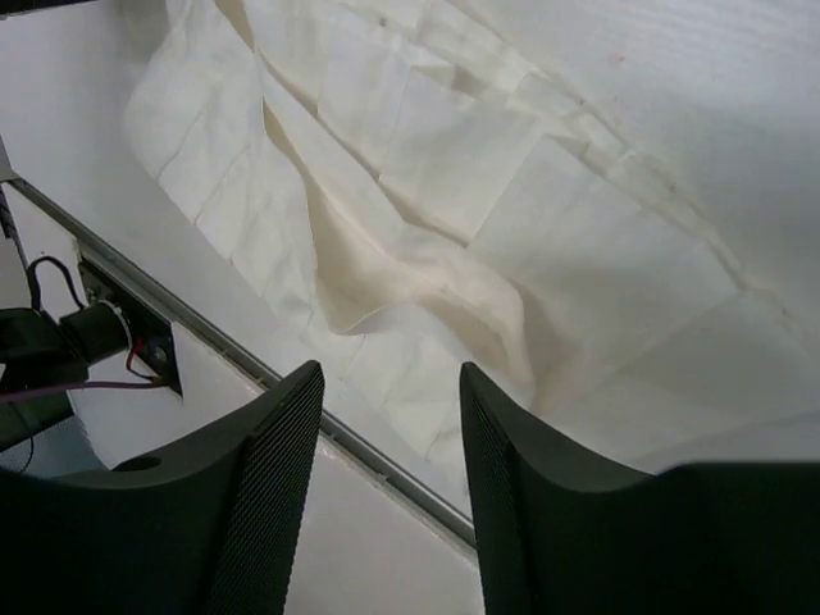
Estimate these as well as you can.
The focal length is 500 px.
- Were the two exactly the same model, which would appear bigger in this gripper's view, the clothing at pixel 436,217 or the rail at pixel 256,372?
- the clothing
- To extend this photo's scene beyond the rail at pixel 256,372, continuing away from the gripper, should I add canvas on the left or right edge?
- left
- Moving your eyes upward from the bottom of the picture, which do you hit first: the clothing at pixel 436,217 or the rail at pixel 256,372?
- the rail
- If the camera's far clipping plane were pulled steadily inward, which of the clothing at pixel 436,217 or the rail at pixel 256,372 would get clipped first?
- the rail
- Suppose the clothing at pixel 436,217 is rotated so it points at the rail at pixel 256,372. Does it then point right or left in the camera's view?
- left
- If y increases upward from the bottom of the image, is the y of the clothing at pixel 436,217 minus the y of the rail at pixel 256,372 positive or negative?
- positive
